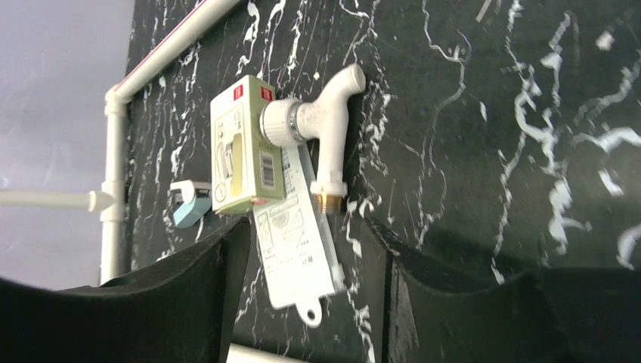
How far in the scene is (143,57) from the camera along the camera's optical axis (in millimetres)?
555

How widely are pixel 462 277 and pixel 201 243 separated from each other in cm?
7.8

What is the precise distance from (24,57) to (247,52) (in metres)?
0.473

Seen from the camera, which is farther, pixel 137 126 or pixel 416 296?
pixel 137 126

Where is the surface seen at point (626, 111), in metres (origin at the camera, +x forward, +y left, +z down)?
(0.148, -0.139, -0.033)

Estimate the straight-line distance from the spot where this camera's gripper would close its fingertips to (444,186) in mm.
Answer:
99

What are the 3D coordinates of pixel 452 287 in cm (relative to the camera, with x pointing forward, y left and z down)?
(6.8, -2.7, 2.2)

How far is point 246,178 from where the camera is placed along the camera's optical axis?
26.2 cm

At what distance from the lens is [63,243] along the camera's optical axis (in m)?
0.622

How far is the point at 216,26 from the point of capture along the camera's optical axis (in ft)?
1.312

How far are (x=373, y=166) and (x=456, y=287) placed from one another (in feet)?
0.558

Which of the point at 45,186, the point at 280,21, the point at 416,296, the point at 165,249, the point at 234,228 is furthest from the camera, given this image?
the point at 45,186

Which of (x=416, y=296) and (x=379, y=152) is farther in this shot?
(x=379, y=152)

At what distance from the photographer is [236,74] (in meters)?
0.359

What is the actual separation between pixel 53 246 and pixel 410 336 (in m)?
0.758

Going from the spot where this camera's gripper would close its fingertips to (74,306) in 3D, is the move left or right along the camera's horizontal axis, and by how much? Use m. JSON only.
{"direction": "left", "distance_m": 0.025}

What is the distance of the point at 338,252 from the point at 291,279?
0.052 metres

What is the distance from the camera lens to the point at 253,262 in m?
0.316

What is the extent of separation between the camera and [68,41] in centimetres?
58.8

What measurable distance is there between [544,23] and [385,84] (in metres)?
0.097

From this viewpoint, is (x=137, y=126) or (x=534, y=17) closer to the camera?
(x=534, y=17)

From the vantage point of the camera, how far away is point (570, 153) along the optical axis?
160 millimetres

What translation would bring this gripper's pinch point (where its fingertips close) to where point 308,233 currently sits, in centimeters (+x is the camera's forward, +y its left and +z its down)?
(11.4, 0.3, 2.1)

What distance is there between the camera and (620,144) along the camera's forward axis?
0.148 metres

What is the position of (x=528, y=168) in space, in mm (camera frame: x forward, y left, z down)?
(171, -109, -9)

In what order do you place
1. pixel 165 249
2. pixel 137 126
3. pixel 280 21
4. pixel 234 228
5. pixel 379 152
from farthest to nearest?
pixel 137 126
pixel 165 249
pixel 280 21
pixel 379 152
pixel 234 228

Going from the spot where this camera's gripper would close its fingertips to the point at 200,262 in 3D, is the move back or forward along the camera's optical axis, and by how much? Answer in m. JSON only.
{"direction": "back", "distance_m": 0.060}
